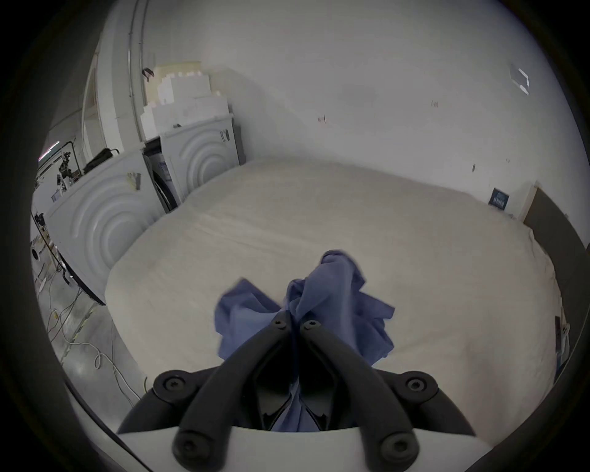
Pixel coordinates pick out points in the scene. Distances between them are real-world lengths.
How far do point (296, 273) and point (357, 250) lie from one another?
0.541ft

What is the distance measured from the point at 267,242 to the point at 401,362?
0.414m

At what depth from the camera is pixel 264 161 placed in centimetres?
99.2

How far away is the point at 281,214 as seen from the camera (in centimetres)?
55.5

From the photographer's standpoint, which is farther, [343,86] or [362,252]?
[343,86]

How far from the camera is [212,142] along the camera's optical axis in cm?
88.0

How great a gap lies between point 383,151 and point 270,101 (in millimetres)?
777

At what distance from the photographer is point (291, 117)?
94.1 centimetres

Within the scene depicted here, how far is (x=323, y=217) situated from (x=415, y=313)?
367 mm

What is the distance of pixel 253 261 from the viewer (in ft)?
1.360

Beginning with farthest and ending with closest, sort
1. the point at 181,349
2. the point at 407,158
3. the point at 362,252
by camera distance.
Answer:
the point at 407,158
the point at 362,252
the point at 181,349

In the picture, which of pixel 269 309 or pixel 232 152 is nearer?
pixel 269 309

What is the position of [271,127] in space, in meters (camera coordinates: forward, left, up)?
(1.033, 0.165, 0.743)

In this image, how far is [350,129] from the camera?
2.808ft

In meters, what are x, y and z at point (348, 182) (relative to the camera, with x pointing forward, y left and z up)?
(0.729, -0.233, 0.240)

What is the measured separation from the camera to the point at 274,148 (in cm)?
113.2

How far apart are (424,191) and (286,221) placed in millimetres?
706

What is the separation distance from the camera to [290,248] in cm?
44.0

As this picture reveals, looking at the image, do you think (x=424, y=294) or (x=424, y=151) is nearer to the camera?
(x=424, y=294)

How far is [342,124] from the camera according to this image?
2.804 feet

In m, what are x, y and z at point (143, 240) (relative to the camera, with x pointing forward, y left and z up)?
(0.508, 0.593, -0.014)

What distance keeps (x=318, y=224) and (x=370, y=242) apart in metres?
0.157

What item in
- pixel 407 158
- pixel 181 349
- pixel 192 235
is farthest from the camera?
pixel 407 158
